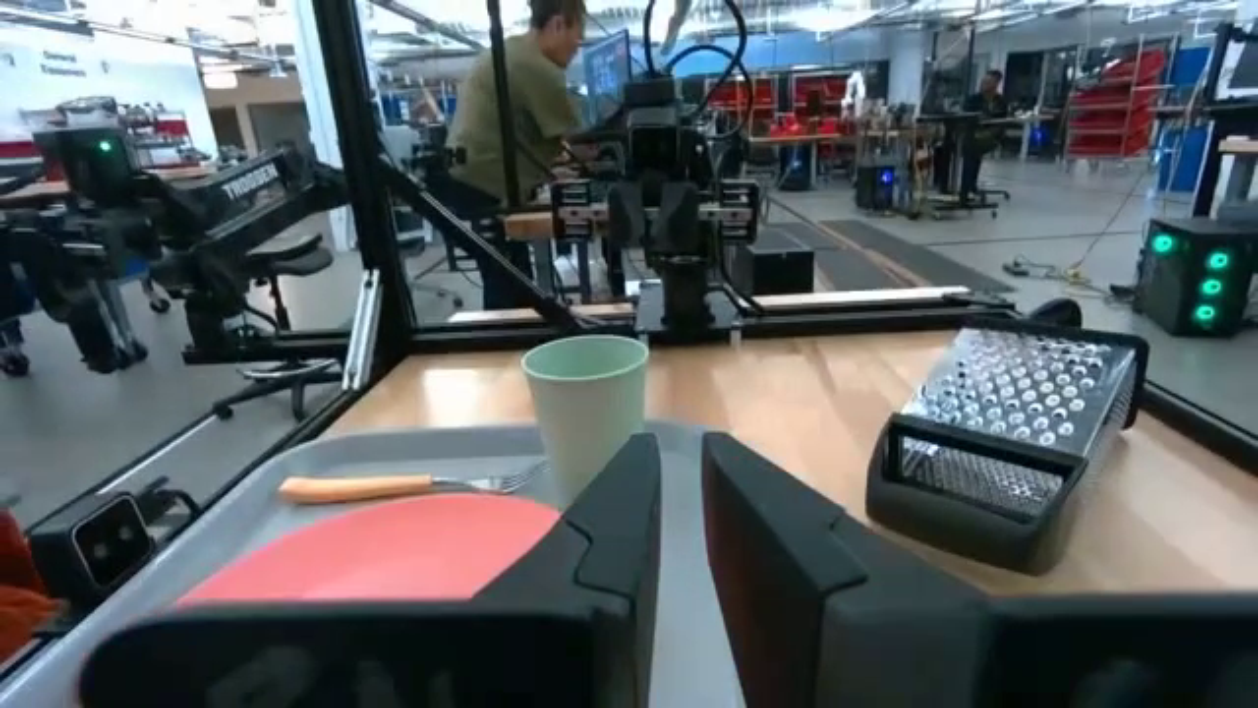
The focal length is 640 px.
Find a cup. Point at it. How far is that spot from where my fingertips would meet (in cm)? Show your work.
Where the fingertips would meet: at (689, 463), depth ≈ 10.9 cm
Cup: at (574, 390), depth ≈ 37.5 cm
Ahead = object depth − fingertip depth = 37.5 − 10.9 = 26.6 cm
Right of the fingertips ≈ -4.1 cm
Down from the fingertips ≈ 0.2 cm
Total distance = √(ahead² + right² + down²) = √(26.6² + (-4.1)² + 0.2²) = 26.9 cm
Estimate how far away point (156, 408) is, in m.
2.541
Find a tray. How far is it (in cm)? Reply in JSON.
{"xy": [464, 453], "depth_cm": 51.1}
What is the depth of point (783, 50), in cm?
518.1
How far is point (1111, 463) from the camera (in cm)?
45.8
